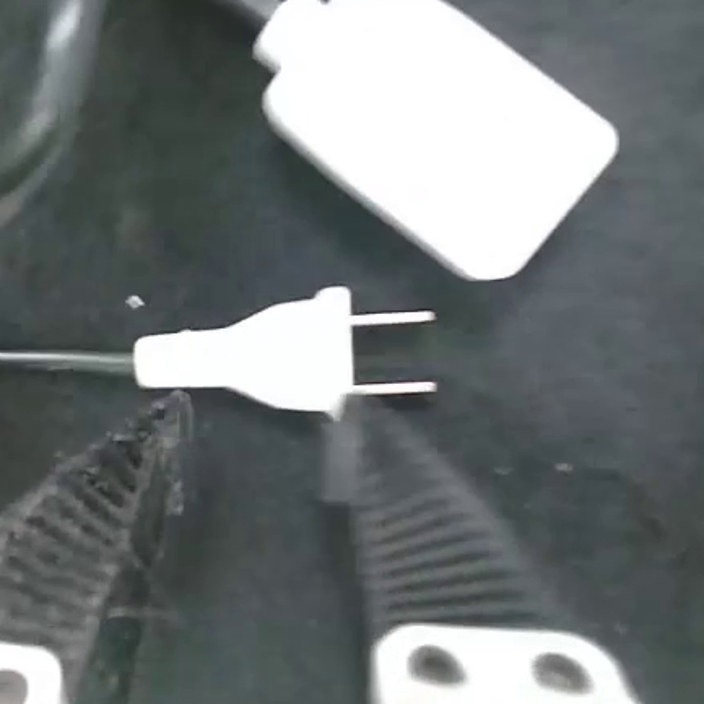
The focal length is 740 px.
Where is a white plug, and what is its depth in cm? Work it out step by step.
Location: (285, 356)
Edges: (274, 306), (301, 409)
Size in the image = sqrt((301 - 274)^2 + (409 - 306)^2) = 106 px
Actual size ≈ 2.0 cm
Depth = focal length * actual size / size in the image = 740 * 2.0 / 106 = 14.0 cm
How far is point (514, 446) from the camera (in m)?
0.141
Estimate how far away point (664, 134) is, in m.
0.133
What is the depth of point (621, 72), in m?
0.132
